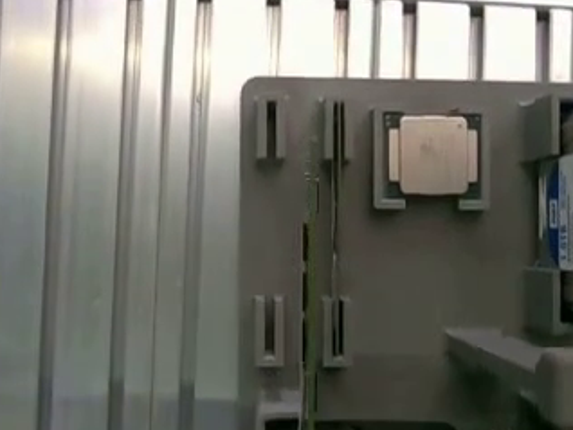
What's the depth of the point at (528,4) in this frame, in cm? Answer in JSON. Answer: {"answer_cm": 42.1}
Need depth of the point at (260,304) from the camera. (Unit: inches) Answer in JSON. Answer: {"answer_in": 15.1}
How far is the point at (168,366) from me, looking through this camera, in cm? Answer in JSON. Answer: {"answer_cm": 39.7}
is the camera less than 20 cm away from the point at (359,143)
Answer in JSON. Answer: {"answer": false}
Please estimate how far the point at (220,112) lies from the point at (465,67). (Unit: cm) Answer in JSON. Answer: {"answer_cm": 14.5}
